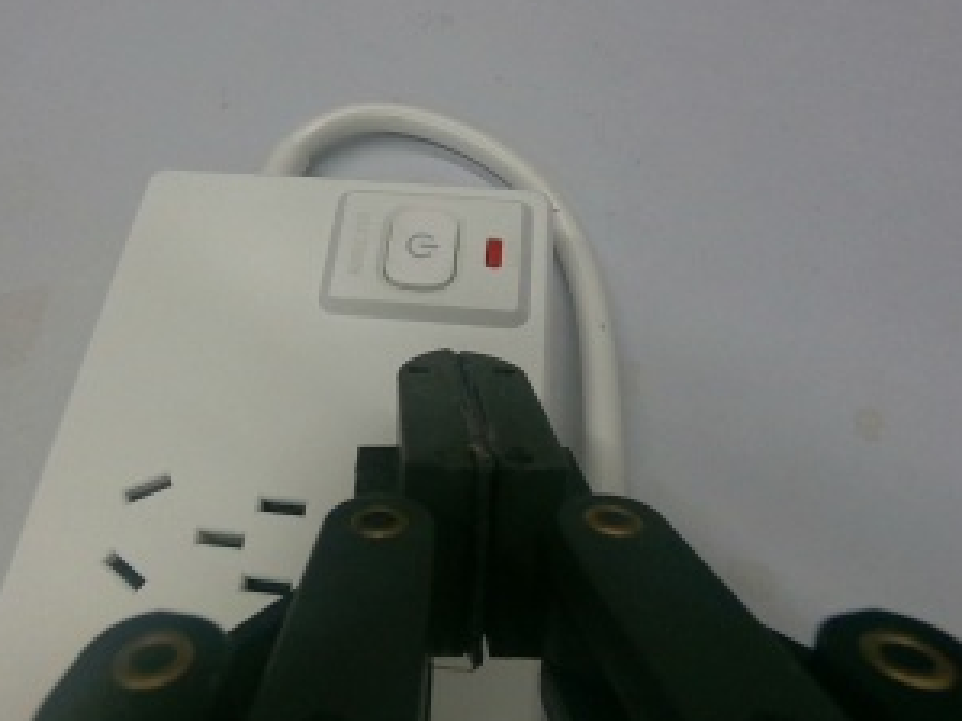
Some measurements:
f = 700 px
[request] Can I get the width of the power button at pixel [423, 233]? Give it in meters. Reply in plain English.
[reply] From the image, the width of the power button at pixel [423, 233] is estimated at 0.013 m.
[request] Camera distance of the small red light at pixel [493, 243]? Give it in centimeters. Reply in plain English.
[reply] The camera is separated from the small red light at pixel [493, 243] by 13.1 cm.
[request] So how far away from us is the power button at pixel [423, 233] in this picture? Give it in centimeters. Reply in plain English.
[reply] From the viewpoint of this photo, the power button at pixel [423, 233] is 13.3 cm away.
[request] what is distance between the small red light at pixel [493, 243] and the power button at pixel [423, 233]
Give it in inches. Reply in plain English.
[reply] The actual distance between the small red light at pixel [493, 243] and the power button at pixel [423, 233] is close to 0.5 in.
